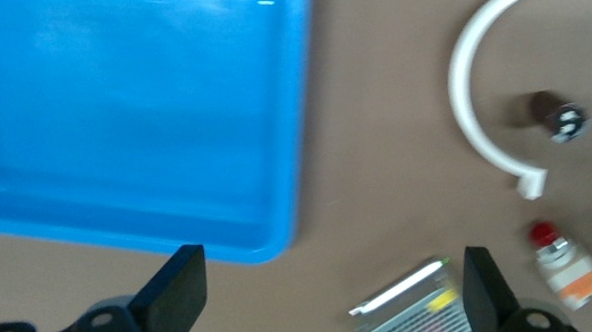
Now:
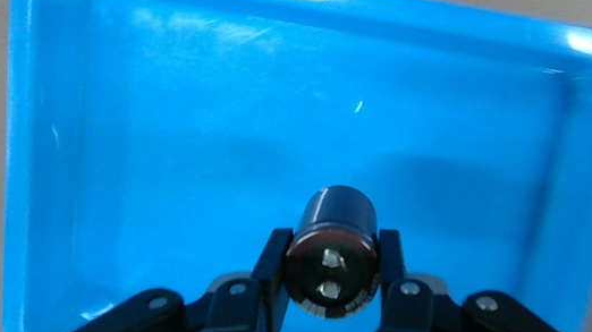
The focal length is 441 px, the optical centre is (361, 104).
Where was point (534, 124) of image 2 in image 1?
[259, 20]
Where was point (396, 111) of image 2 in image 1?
[165, 20]
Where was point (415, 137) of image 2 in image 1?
[181, 37]
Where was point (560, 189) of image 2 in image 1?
[281, 65]
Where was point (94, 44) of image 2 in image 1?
out of view
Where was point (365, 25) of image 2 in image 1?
out of view
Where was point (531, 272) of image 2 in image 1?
[275, 127]
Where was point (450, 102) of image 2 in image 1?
[200, 10]
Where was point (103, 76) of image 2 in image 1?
out of view
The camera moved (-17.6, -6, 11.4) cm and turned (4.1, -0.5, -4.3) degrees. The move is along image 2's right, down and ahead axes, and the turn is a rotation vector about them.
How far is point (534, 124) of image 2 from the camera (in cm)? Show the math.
Same point in image 1: (259, 20)
Lens distortion: small
Corrected for the turn = (259, 20) rotated by (-4.1, 0.5, 4.3) degrees = (270, 45)
Disparity in x = 270 - 534 = -264 px
Pixels from centre = 270 - 361 = -91 px
Depth = (focal length * move right - pixels from centre * move ahead) / disparity = (441 * (-17.6) - (-91) * 11.4) / (-264) = (-7761.6 - (-1037.4)) / (-264) = -6724.2 / (-264) = 25.5 cm
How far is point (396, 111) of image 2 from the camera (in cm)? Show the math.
Same point in image 1: (165, 20)
Lens distortion: small
Corrected for the turn = (165, 20) rotated by (-4.1, 0.5, 4.3) degrees = (177, 39)
Disparity in x = 177 - 396 = -219 px
Pixels from centre = 177 - 361 = -184 px
Depth = (focal length * move right - pixels from centre * move ahead) / disparity = (441 * (-17.6) - (-184) * 11.4) / (-219) = (-7761.6 - (-2097.6)) / (-219) = -5664 / (-219) = 25.9 cm
